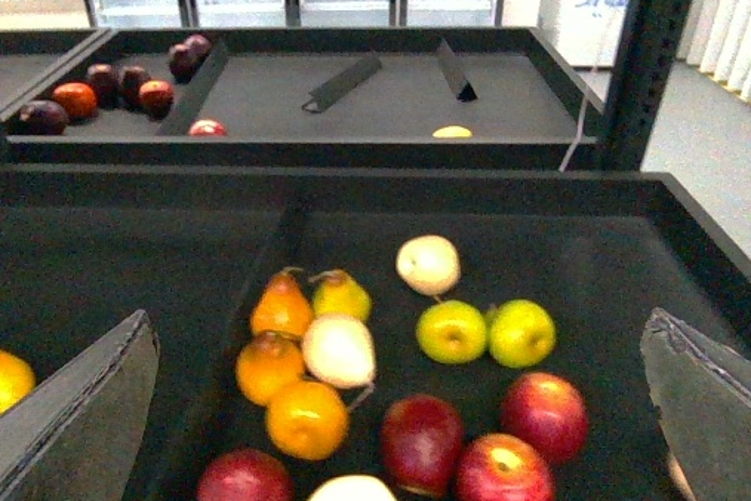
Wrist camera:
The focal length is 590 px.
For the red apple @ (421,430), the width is 0.071m.
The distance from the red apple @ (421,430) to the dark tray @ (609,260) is 0.431m.
